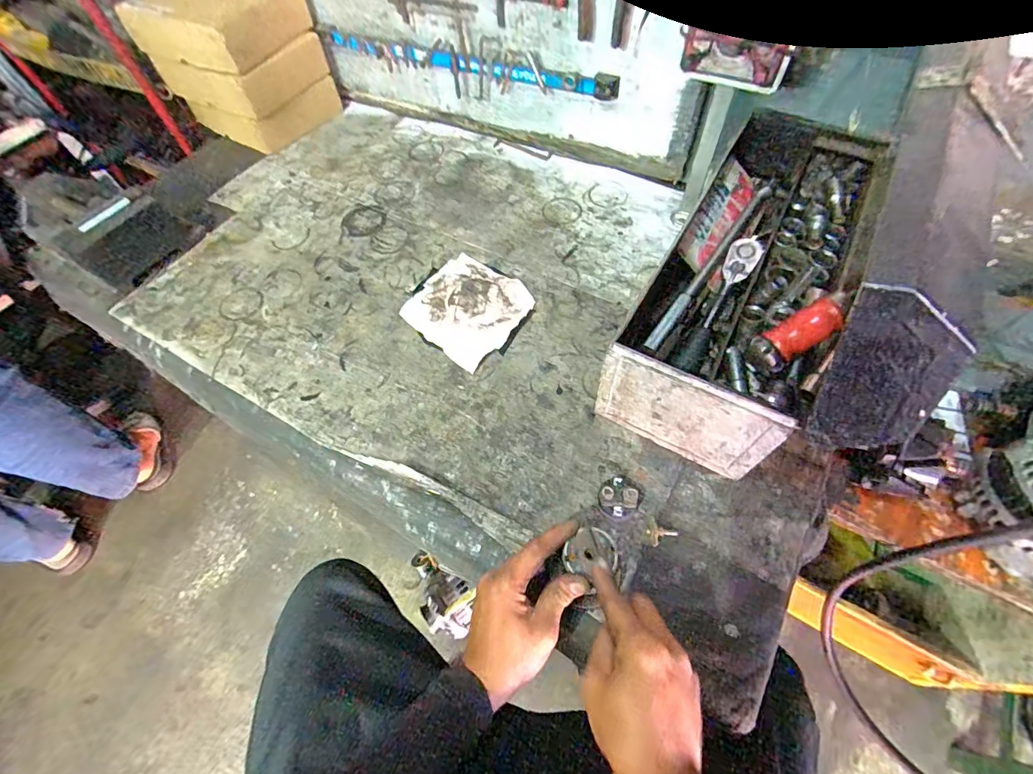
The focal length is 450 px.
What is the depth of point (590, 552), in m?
0.412
